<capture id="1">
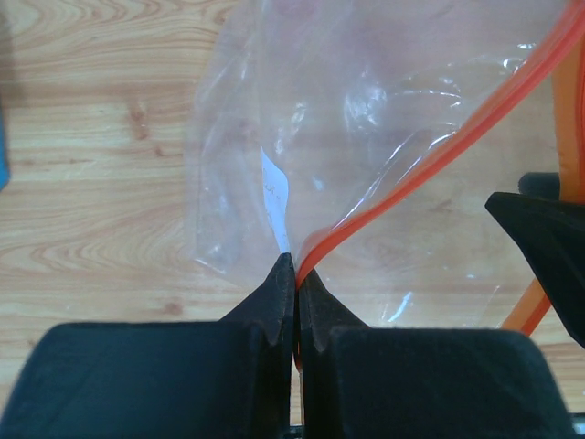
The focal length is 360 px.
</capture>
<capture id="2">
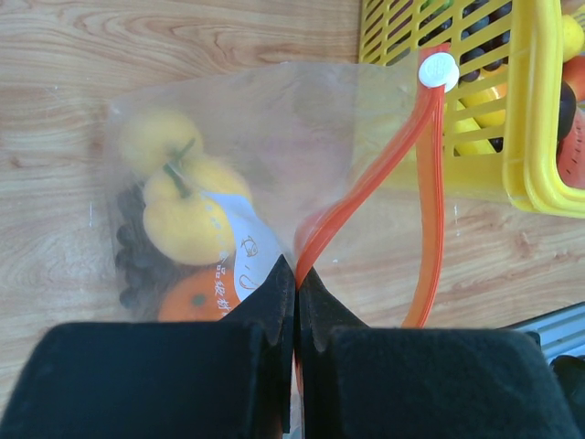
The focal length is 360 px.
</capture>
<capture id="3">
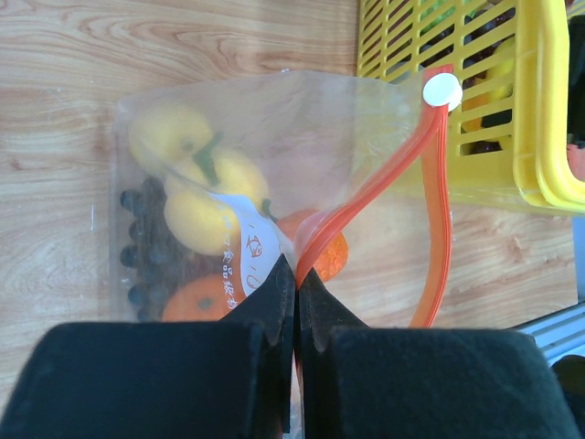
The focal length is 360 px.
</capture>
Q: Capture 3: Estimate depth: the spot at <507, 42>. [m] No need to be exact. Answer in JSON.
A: {"estimate_m": 0.21}
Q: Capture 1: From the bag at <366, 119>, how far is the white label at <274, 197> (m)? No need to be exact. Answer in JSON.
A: {"estimate_m": 0.11}
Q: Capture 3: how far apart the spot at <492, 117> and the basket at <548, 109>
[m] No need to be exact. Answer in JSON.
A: {"estimate_m": 0.04}
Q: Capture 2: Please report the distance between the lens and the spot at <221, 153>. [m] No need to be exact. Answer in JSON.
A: {"estimate_m": 0.34}
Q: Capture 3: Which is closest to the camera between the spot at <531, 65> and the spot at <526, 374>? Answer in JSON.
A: {"estimate": "spot at <526, 374>"}
